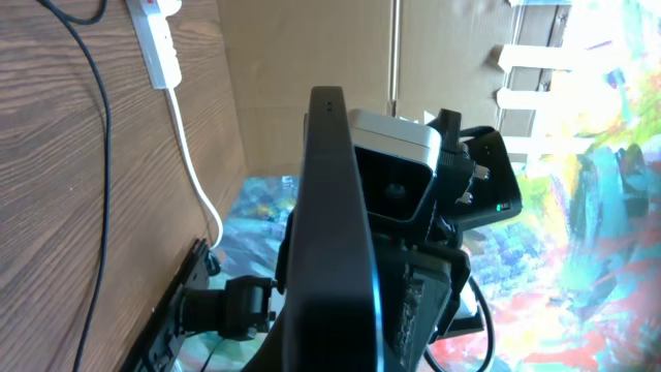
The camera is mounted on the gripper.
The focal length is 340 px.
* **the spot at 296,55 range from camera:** 875 millimeters
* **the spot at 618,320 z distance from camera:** 1432 millimeters
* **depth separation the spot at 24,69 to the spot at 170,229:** 247 millimeters
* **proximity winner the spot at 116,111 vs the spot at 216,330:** the spot at 116,111
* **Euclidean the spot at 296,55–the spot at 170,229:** 555 millimeters
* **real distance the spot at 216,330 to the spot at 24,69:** 386 millimeters
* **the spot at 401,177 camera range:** 145 millimeters
